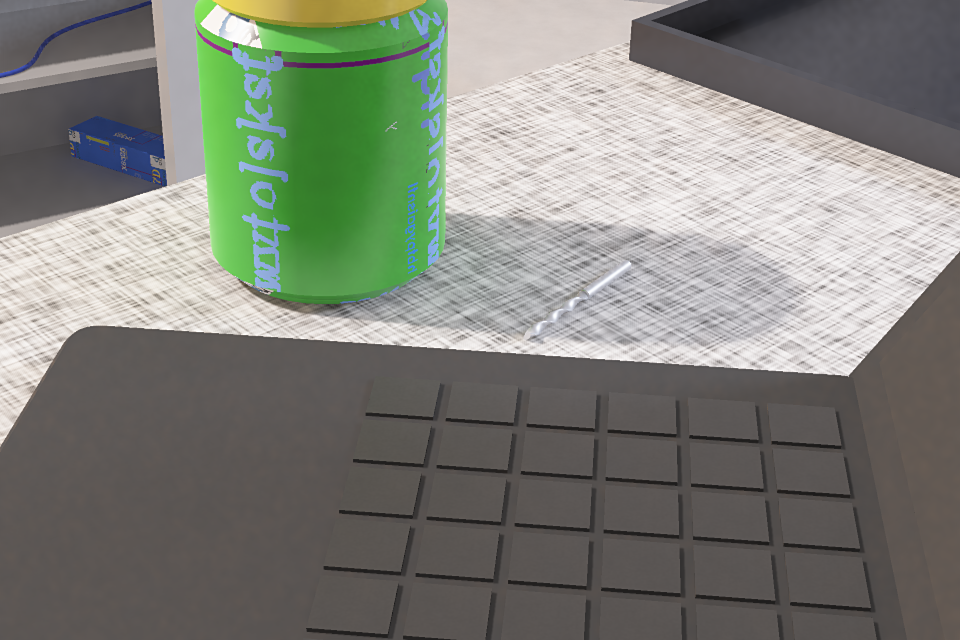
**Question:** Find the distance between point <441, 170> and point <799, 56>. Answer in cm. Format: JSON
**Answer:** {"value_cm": 22.0}

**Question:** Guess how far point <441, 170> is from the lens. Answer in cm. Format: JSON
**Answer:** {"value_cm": 44.6}

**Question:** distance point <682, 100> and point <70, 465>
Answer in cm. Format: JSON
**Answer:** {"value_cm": 29.9}

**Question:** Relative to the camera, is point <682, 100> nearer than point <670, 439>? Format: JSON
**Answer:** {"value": false}

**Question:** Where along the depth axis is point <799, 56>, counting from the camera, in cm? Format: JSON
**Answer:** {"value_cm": 61.1}

